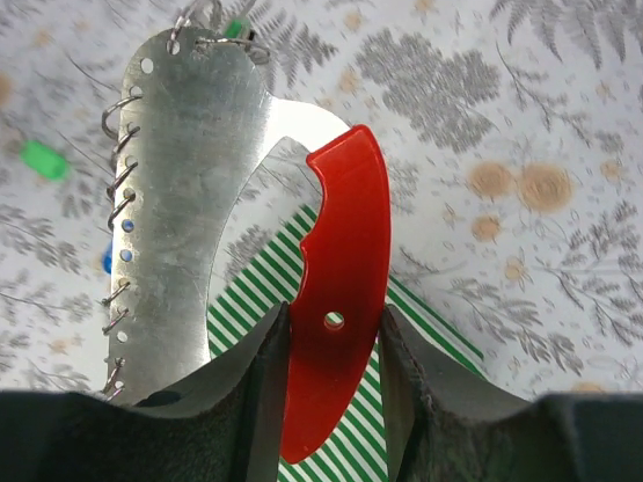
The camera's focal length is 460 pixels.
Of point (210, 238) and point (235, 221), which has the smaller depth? Out of point (210, 238) and point (235, 221), closest to the camera is point (210, 238).
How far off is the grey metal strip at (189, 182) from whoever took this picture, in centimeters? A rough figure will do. In this image, the depth of the grey metal strip at (189, 182) is roughly 13 cm.
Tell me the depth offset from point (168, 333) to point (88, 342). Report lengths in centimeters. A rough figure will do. The extra depth of point (88, 342) over point (168, 333) is 22 cm.
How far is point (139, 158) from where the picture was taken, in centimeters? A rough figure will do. The camera is separated from point (139, 158) by 13 cm.
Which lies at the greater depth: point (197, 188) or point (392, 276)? Looking at point (197, 188) and point (392, 276), the one further back is point (392, 276).
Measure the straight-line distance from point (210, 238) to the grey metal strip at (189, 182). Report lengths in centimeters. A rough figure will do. distance from point (210, 238) to the grey metal strip at (189, 182) is roughly 2 cm
